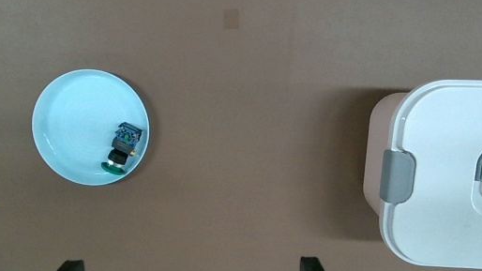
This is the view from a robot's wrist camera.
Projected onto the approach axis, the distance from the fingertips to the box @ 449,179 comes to two hundred seventy-three millimetres.
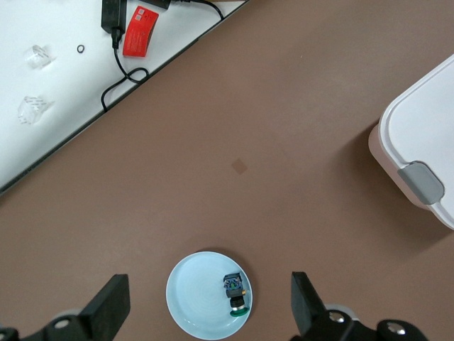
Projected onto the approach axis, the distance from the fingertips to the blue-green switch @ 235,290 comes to three hundred seventy-seven millimetres.
